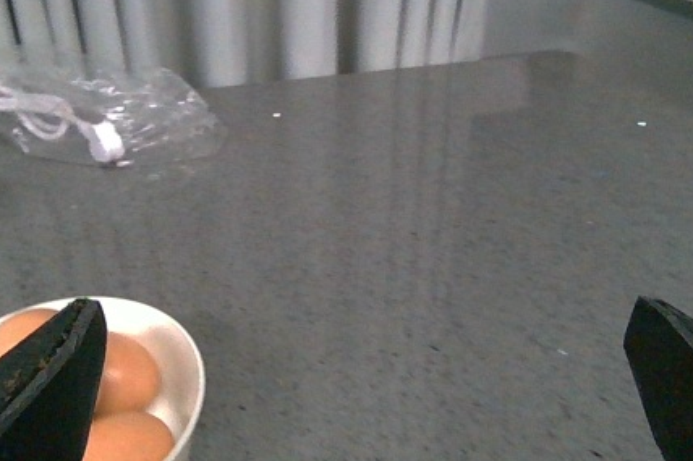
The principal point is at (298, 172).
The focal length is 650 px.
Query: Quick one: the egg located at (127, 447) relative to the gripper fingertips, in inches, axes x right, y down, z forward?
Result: -2.9, 3.2, 5.5
